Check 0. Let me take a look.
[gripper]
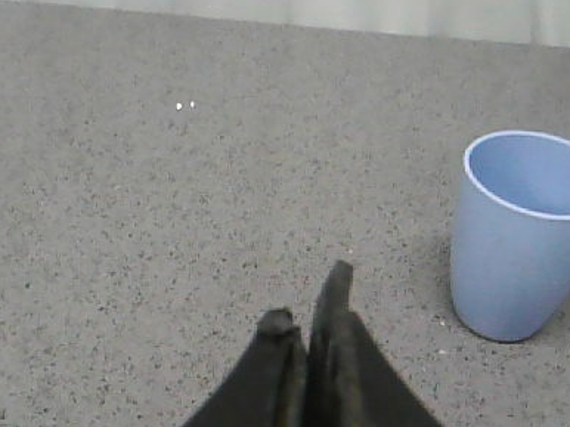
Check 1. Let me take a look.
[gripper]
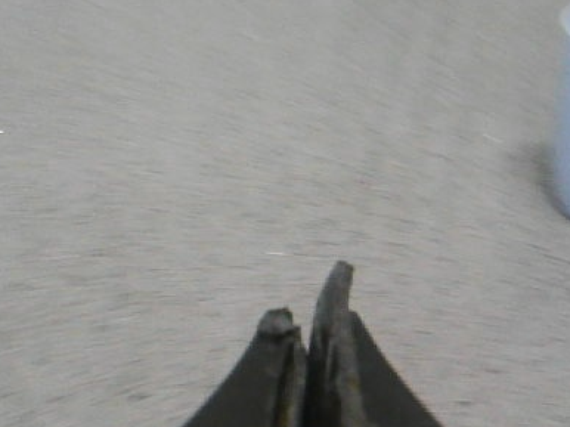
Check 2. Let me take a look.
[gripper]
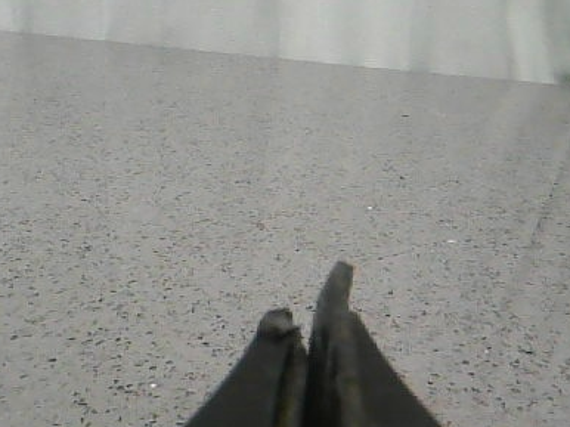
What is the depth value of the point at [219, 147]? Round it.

~50 centimetres

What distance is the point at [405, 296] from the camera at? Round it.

~33 centimetres

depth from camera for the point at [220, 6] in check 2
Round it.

~76 centimetres

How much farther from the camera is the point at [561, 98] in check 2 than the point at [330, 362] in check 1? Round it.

61 centimetres

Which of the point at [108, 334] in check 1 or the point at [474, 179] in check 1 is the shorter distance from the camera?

The point at [108, 334] in check 1

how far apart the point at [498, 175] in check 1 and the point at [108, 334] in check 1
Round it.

~24 centimetres

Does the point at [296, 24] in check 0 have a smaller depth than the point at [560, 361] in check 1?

No

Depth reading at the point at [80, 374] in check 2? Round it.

~26 centimetres

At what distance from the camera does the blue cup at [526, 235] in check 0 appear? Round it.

~35 centimetres

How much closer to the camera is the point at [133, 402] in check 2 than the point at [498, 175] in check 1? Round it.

19 centimetres

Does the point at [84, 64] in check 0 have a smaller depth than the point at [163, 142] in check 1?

No

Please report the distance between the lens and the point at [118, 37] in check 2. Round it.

~77 centimetres

